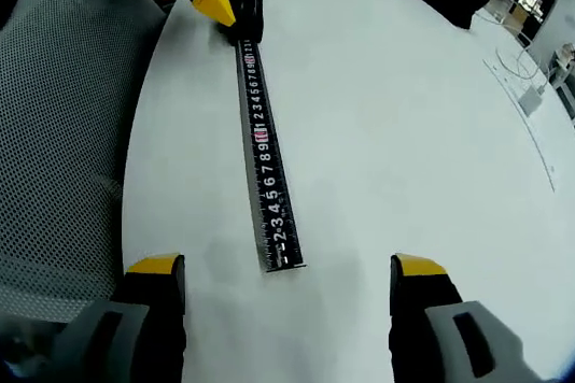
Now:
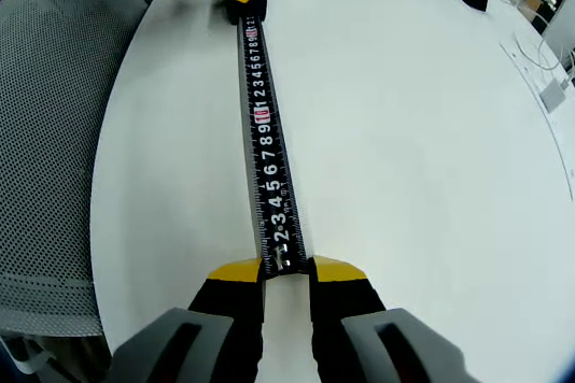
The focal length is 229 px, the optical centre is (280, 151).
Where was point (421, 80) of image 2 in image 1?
[409, 89]
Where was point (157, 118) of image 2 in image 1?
[189, 115]
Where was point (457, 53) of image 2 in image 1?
[439, 67]
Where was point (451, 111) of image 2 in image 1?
[434, 114]
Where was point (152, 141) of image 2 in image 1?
[185, 134]
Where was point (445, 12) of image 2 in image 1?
[429, 31]
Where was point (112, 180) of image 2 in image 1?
[144, 168]
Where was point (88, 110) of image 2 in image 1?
[111, 106]
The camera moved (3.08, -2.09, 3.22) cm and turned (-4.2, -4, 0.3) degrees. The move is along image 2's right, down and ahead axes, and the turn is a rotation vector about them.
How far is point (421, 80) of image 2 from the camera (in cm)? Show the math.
Match in image 1: (409, 89)
Lens distortion: too large to triangulate
Estimated depth ≈ 17.8 cm
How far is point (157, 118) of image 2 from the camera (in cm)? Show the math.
Match in image 1: (189, 115)
Lens distortion: too large to triangulate
Estimated depth ≈ 16.9 cm
